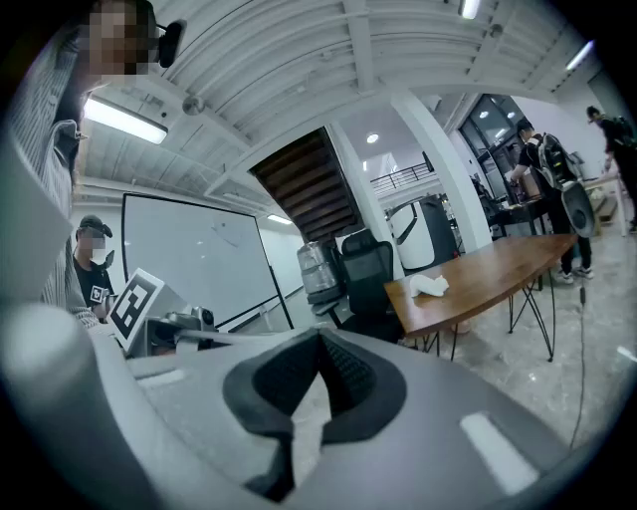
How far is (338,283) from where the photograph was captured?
2.57 m

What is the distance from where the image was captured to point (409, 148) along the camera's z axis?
5.81 m

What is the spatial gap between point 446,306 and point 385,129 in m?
7.25

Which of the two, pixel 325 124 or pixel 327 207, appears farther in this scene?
pixel 327 207

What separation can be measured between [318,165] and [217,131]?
1.60 m

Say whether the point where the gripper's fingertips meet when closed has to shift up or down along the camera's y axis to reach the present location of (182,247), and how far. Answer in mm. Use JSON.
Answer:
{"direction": "up", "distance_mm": 98}

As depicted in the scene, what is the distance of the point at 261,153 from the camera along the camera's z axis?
68.03 inches

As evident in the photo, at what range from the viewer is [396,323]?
0.92 meters

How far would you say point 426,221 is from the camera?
5.064ft

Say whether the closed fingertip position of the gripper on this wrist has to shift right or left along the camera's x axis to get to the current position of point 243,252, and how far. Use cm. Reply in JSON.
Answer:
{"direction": "left", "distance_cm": 68.1}

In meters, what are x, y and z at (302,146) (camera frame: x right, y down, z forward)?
(-0.251, -1.576, 1.917)

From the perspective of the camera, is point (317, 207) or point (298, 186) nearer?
point (298, 186)

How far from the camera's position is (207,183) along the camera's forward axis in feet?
6.71

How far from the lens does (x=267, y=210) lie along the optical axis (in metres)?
3.49

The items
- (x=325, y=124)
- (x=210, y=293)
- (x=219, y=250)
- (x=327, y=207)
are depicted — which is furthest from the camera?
(x=327, y=207)

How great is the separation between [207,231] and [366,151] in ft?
24.20

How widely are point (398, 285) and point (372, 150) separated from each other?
7.45 metres

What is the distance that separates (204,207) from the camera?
39.12 inches

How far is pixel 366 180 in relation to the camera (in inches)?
59.39

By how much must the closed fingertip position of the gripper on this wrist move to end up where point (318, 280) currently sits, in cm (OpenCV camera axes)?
(0.3, 39.0, 242.8)

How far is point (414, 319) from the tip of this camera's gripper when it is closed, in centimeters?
48.0

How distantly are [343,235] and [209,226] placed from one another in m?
1.74

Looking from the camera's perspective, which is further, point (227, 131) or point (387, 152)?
point (387, 152)

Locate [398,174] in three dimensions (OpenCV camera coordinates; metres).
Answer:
(3.933, -3.952, 6.428)

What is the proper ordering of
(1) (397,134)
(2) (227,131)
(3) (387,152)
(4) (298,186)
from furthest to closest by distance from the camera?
(3) (387,152) → (1) (397,134) → (4) (298,186) → (2) (227,131)

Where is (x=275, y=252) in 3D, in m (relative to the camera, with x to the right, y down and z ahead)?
(-1.326, -0.060, 4.413)

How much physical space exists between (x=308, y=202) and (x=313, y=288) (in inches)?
64.87
